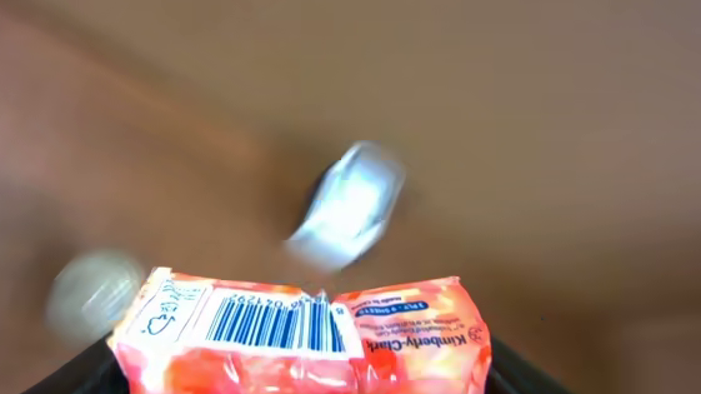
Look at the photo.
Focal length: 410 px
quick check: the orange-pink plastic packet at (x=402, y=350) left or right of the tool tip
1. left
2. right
2
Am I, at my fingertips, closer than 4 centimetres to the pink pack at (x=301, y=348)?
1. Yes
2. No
1
